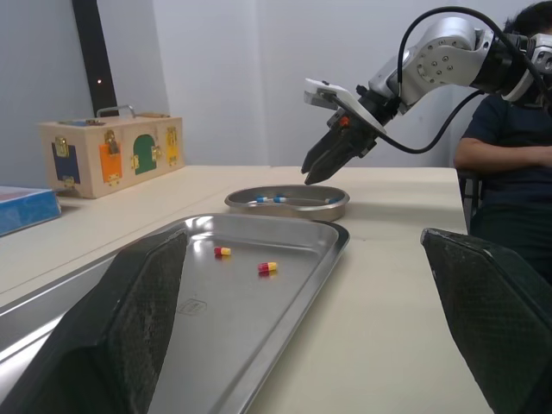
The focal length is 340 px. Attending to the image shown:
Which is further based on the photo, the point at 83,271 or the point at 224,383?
the point at 83,271

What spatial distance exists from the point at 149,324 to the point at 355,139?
366 mm

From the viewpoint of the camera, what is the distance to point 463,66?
35.8cm

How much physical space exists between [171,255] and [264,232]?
291 mm

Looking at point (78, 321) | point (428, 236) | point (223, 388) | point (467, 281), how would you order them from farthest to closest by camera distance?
point (223, 388)
point (428, 236)
point (467, 281)
point (78, 321)

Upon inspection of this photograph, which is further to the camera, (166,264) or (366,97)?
(366,97)

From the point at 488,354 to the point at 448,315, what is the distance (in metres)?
0.017

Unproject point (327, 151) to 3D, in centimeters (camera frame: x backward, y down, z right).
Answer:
(-42.6, -7.0, 6.1)

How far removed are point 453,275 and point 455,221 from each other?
34.6 centimetres

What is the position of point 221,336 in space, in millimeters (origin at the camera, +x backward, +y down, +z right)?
(-232, 88, -39)

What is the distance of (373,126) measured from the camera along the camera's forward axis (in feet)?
1.250

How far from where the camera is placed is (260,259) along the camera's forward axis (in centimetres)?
34.3

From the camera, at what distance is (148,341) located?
0.229ft

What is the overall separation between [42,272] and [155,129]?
481 millimetres

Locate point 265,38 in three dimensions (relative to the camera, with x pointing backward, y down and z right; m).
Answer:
(-0.969, -0.482, -0.037)

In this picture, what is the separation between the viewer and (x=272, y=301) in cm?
26.9

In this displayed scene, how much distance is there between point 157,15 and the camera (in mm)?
878

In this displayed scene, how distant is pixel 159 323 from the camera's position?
7.6cm

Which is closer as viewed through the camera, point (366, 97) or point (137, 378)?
point (137, 378)

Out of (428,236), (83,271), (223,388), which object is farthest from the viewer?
(83,271)

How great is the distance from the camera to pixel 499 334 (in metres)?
0.068

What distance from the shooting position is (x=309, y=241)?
1.158 ft

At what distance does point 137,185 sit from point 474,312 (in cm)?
72.2
